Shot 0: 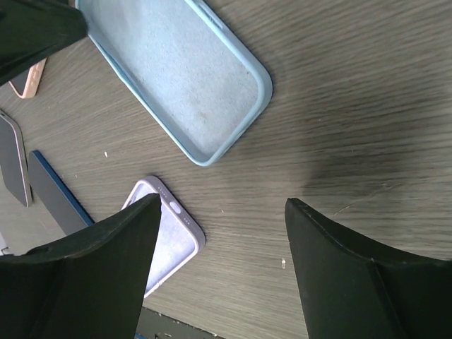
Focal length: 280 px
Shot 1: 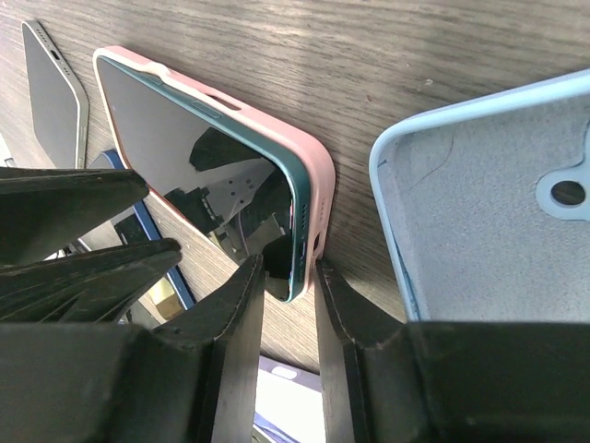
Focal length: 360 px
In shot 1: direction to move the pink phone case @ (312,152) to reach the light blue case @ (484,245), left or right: right
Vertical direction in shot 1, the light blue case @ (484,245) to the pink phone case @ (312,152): up.
